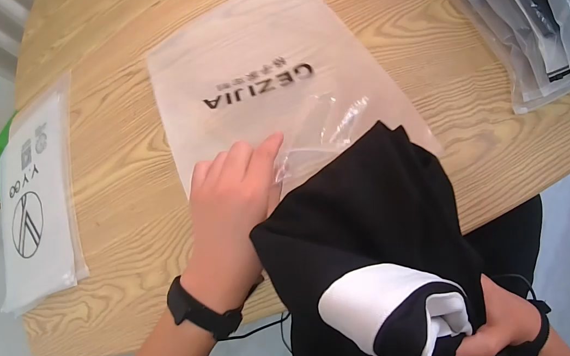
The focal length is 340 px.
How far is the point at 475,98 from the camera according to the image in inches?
14.43

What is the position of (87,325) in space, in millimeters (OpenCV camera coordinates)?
(-317, 233, 430)

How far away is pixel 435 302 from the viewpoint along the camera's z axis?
15.8cm

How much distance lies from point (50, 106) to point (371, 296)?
2.342 ft

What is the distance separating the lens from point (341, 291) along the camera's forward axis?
163 millimetres

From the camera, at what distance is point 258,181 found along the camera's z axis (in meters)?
0.267

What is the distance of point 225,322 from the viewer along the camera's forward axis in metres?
0.267

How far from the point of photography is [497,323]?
218mm

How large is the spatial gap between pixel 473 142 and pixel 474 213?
8.5 centimetres

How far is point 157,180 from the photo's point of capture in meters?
0.451

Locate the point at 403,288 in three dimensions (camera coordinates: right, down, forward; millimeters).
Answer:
(59, 56, 156)

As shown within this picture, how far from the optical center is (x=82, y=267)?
0.451 metres

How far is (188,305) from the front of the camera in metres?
0.253

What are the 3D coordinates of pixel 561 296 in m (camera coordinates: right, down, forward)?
(0.957, 0.417, 0.815)

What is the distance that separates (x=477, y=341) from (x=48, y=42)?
1.002 meters

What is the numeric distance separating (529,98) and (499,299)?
255mm
